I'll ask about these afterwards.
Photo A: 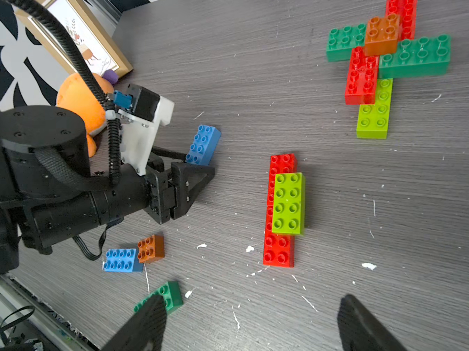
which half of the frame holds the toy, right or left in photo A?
left
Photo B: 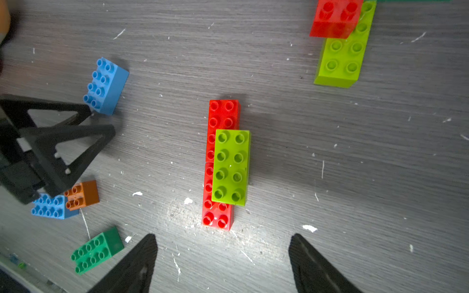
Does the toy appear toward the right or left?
left
